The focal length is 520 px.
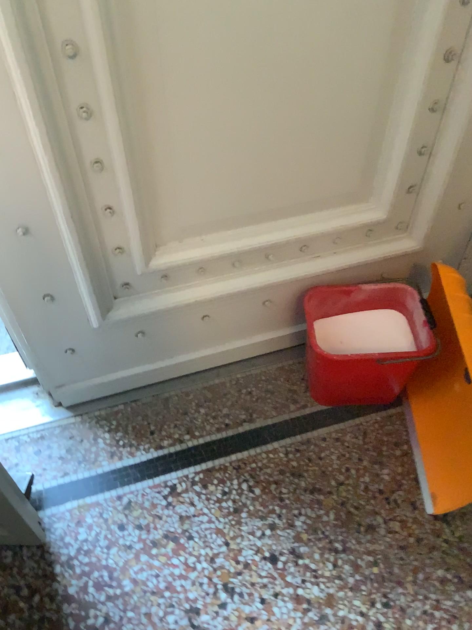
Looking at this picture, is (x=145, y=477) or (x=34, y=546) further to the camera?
(x=145, y=477)

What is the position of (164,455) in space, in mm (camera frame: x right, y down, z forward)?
(-181, 377, 1343)

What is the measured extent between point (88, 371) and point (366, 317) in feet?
2.51

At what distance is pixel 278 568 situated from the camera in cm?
116

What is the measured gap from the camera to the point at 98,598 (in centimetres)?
113

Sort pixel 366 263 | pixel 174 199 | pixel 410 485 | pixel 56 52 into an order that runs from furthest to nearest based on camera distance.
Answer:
pixel 366 263, pixel 410 485, pixel 174 199, pixel 56 52

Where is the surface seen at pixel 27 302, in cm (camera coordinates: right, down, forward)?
(-46, -1, 116)

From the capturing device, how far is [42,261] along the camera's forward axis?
109 cm

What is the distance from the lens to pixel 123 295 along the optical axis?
48.4 inches

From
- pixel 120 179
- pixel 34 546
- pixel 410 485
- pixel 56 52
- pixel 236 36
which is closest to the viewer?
pixel 56 52

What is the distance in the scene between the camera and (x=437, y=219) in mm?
1346

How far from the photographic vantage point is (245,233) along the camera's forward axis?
1.21 m

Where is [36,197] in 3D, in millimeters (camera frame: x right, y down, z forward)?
(-368, -207, 969)

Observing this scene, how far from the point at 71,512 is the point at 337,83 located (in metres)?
1.11

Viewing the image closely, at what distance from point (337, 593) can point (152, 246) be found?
86 cm

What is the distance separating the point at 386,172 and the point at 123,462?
95 centimetres

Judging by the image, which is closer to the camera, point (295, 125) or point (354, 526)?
point (295, 125)

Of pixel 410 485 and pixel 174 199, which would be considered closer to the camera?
pixel 174 199

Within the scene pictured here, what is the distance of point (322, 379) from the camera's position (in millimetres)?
1347

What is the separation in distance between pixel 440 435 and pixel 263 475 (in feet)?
1.48

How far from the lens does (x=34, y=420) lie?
1397mm

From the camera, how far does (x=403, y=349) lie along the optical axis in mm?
1356

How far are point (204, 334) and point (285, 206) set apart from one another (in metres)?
0.43
